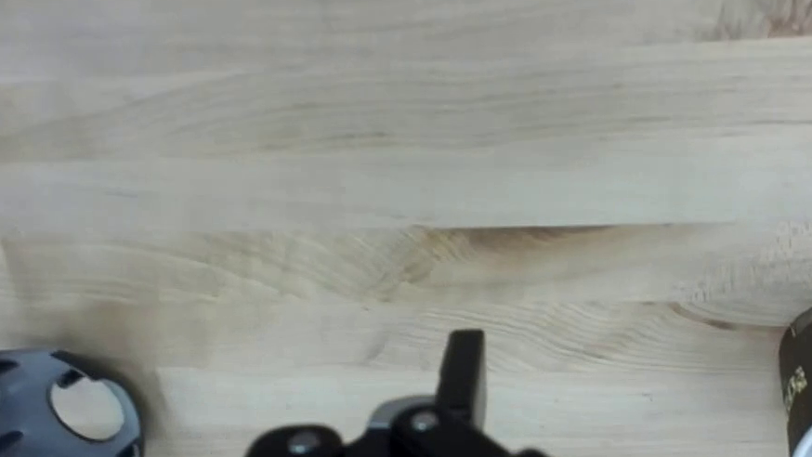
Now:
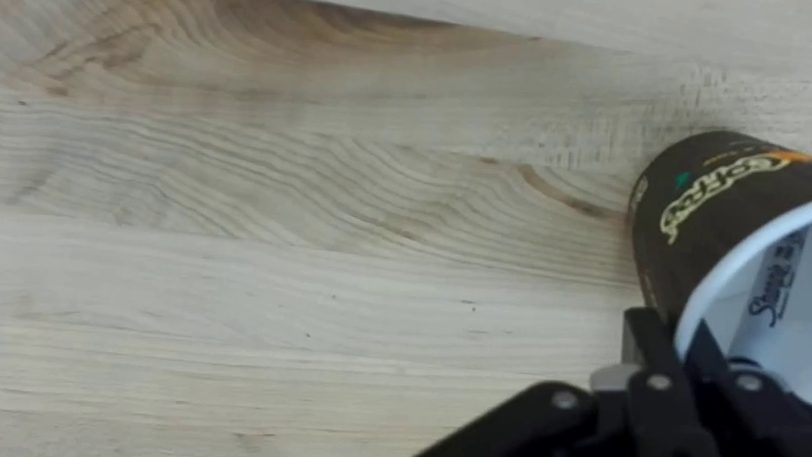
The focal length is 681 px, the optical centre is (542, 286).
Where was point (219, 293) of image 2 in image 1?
[485, 405]
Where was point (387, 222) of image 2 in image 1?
[586, 350]
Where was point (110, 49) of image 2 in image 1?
[412, 272]
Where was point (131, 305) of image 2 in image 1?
hidden
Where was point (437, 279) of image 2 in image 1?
[623, 382]
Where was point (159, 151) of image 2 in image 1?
[443, 325]
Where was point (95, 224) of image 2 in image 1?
[410, 372]
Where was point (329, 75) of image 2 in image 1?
[539, 267]
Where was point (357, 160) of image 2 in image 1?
[562, 314]
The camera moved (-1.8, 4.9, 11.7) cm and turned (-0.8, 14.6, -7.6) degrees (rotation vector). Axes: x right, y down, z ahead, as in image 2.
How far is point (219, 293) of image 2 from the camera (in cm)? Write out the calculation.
Match in image 1: (485, 405)
Lens distortion: small
Corrected for the turn = (485, 405) rotated by (0.8, -14.6, 7.6) degrees = (287, 381)
Shift in y = 381 - 293 = 88 px
Pixels from centre = 381 - 286 = 95 px
Depth = (focal length * move down - pixels from centre * move ahead) / shift = (681 * 4.9 - 95 * 11.7) / 88 = (3336.9 - 1111.5) / 88 = 2225.4 / 88 = 25.3 cm
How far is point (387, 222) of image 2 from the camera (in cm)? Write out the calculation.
Match in image 1: (586, 350)
Lens distortion: small
Corrected for the turn = (586, 350) rotated by (0.8, -14.6, 7.6) degrees = (403, 335)
Shift in y = 335 - 222 = 113 px
Pixels from centre = 335 - 286 = 49 px
Depth = (focal length * move down - pixels from centre * move ahead) / shift = (681 * 4.9 - 49 * 11.7) / 113 = (3336.9 - 573.3) / 113 = 2763.6 / 113 = 24.5 cm
